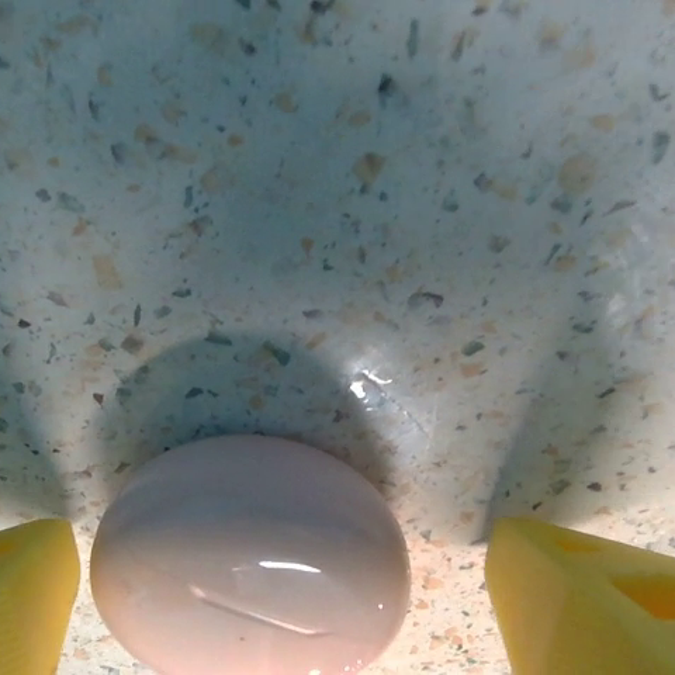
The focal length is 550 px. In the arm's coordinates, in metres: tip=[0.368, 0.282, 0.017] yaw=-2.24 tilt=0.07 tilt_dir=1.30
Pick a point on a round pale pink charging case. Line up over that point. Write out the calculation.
Round pale pink charging case: at (251, 556)
Spot straight below the gripper: (281, 547)
Error right in the picture: about -0.003 m
Error up in the picture: about 0.015 m
Picture right, in the arm's axes = (cos(yaw), sin(yaw)) = (cos(-2.24), sin(-2.24)) = (-0.620, -0.784)
Picture up, in the arm's axes = (-sin(yaw), cos(yaw)) = (0.784, -0.620)
Move = error right * picture right + error up * picture up = -0.003 * (-0.620, -0.784) + 0.015 * (0.784, -0.620) = (0.014, -0.007) m
New position = tip + move = (0.368, 0.282) + (0.014, -0.007) = (0.382, 0.275) m
Distance to move = sqrt(0.014^2 + (-0.007)^2) = 0.016 m
Lined up before moving (within 0.02 m)? 0.016 < 0.02, so yes
